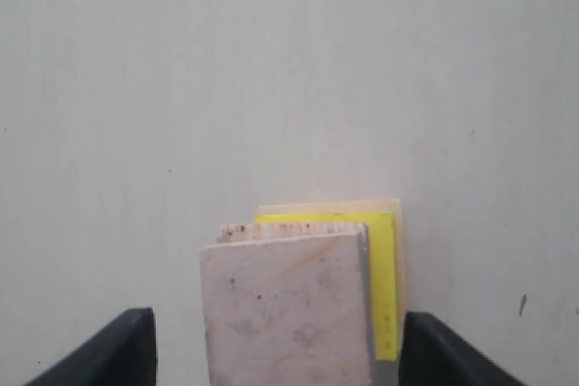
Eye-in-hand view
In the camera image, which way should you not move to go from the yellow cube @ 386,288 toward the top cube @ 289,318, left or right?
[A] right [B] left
[A] right

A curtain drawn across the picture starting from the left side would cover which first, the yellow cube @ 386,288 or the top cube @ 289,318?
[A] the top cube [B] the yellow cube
[A] the top cube

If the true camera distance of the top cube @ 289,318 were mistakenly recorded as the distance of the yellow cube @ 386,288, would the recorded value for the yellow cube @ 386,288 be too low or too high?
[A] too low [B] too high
[A] too low

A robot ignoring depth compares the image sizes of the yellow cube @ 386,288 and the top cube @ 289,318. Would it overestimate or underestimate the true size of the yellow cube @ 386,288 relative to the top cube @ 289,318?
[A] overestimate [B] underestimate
[B] underestimate

